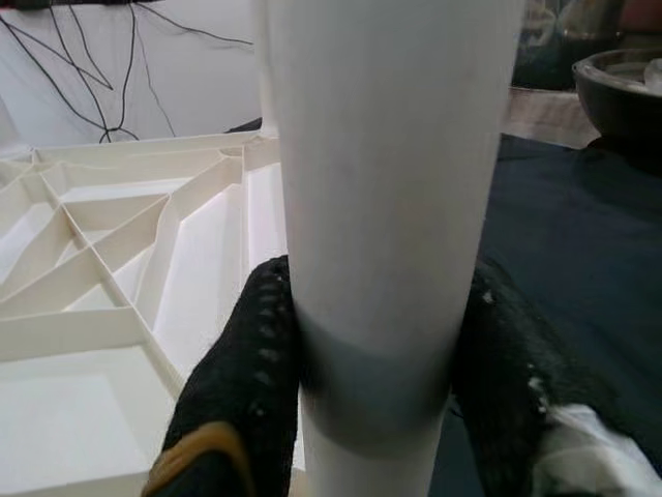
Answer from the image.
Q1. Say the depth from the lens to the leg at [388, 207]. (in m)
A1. 0.057

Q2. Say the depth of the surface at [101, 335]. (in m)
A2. 0.273

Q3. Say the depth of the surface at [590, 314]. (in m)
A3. 0.305

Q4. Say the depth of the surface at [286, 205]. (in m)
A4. 0.068

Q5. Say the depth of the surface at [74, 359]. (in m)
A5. 0.269

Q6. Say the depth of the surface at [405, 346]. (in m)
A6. 0.067

